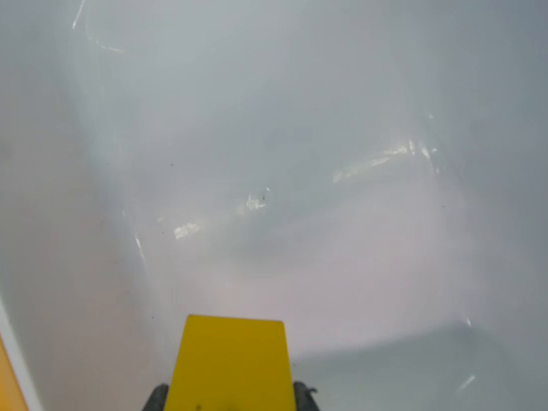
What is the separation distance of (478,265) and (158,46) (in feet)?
0.491

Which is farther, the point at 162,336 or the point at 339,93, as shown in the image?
the point at 162,336

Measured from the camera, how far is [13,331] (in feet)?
0.302

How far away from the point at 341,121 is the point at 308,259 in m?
0.054

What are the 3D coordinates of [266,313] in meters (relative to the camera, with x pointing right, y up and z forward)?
(-0.004, -0.046, 0.152)

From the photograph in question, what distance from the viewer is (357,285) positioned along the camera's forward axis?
147mm

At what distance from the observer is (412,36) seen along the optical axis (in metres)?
0.131

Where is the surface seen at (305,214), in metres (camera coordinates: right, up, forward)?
(0.012, -0.004, 0.144)

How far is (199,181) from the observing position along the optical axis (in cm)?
14.5

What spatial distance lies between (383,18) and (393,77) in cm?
2.0

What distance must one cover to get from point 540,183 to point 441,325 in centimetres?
6.0

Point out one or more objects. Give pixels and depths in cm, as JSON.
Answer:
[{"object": "yellow brick", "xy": [228, 366], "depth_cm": 7.8}]

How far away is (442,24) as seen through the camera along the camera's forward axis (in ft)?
0.432

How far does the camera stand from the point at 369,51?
0.132 metres

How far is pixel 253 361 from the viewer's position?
0.080m

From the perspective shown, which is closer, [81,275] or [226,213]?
[81,275]

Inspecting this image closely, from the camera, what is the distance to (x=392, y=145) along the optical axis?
0.137 m
